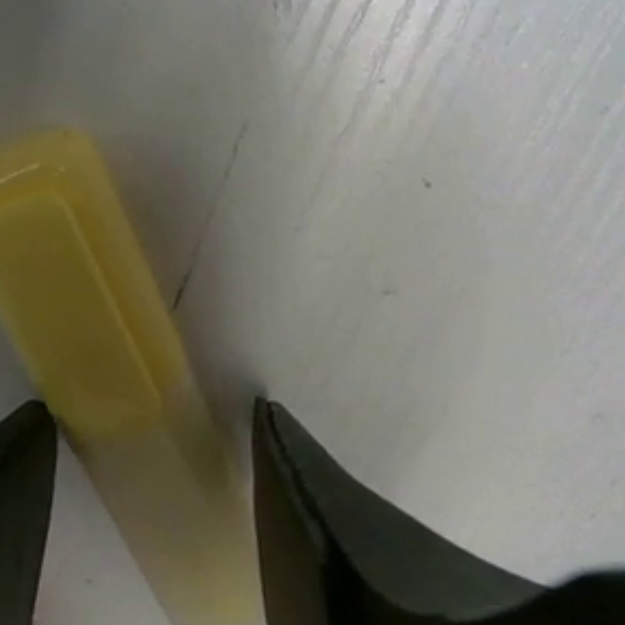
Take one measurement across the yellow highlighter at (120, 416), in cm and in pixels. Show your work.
Physical size ≈ 2.2 cm
Opposite edges: (73, 443), (193, 377)
Size in pixels = sqrt((193 - 73)^2 + (443 - 377)^2) = 137 px
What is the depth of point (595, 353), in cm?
14.5
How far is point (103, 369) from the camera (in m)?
0.129
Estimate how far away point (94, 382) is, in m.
0.130
